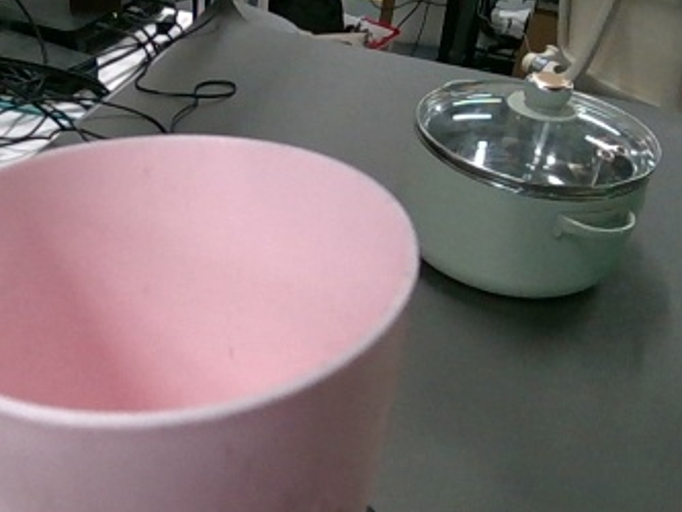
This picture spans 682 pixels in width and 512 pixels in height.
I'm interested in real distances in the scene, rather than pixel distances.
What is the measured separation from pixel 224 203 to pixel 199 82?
1.052 metres

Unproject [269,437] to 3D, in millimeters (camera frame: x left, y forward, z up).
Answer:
(8, 81, -19)

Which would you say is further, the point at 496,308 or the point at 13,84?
the point at 13,84

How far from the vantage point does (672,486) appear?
67.0cm

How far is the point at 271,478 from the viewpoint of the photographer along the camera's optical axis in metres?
0.085

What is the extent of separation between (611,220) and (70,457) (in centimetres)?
74.6

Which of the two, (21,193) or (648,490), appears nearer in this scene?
(21,193)

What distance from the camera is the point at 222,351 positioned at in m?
0.149

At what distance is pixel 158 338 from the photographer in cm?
14.9

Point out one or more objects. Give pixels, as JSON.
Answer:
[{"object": "cup", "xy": [152, 396]}]

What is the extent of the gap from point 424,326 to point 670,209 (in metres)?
0.409

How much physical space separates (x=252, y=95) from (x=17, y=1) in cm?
41.7

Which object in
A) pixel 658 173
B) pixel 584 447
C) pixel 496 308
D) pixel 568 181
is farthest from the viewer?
pixel 658 173

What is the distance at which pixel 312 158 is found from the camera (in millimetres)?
128

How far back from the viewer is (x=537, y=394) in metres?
0.732

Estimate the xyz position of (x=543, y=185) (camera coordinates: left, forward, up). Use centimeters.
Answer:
(-17.7, 73.4, 6.2)

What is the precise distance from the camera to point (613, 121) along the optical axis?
2.744 ft

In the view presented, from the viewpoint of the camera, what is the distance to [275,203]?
134mm
